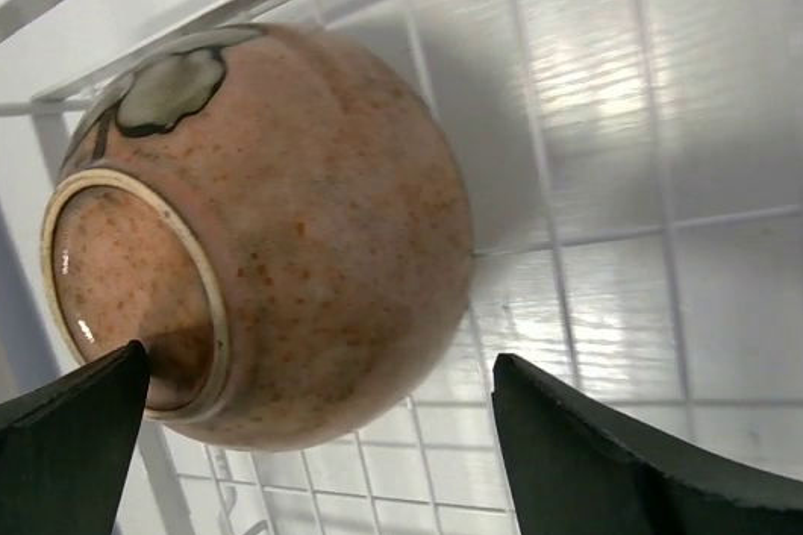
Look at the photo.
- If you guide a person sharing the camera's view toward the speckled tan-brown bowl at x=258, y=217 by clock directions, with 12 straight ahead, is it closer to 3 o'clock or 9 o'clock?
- 9 o'clock
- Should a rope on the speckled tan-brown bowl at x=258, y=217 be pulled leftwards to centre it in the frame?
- no
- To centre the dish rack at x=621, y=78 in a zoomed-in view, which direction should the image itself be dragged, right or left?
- left
